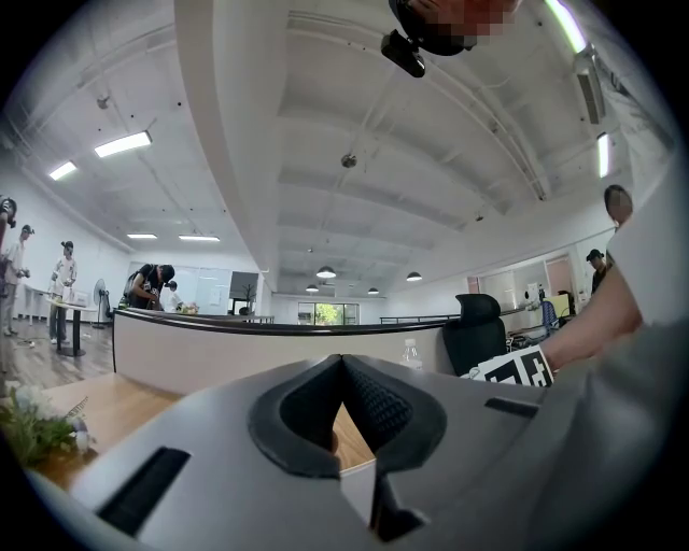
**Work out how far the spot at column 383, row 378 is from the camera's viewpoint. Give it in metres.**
Roughly 0.07 metres.

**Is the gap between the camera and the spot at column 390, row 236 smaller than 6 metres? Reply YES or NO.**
YES.

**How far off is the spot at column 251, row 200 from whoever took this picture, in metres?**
About 1.69 metres.

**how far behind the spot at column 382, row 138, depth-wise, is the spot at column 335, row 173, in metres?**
Around 0.71 metres, I think.

